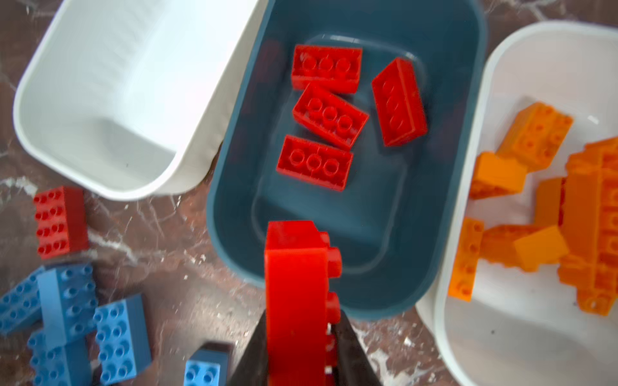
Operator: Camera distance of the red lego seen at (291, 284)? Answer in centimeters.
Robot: 7.3 cm
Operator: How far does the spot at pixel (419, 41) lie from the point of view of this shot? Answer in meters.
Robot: 0.203 m
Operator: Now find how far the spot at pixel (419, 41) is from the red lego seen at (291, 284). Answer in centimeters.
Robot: 23.7 cm
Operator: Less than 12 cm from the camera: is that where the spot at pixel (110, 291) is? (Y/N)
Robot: N
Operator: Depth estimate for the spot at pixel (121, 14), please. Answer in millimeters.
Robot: 226 mm
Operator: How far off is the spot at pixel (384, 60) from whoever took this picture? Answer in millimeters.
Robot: 222 mm
